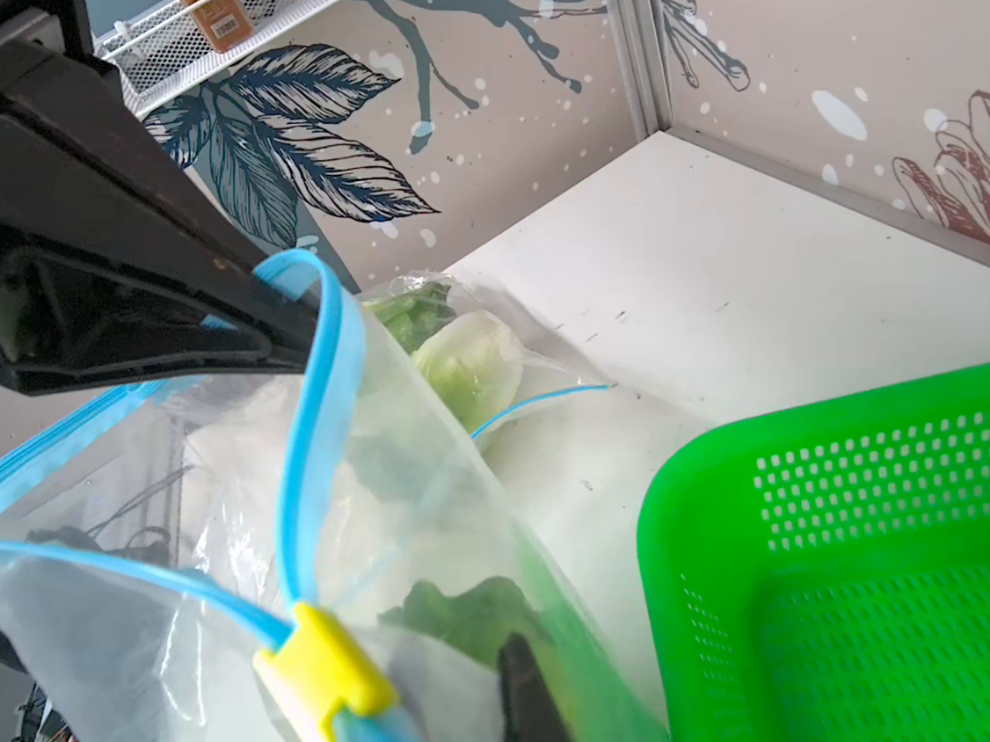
In the frame, is the cabbage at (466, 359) to the right or to the left of the green basket at (971, 575)?
Left.
compared to the cabbage, is the green basket at (971, 575) closer to or farther from the camera?
Closer.
To head to the green basket at (971, 575), should the cabbage move down or up in the image?
Down.
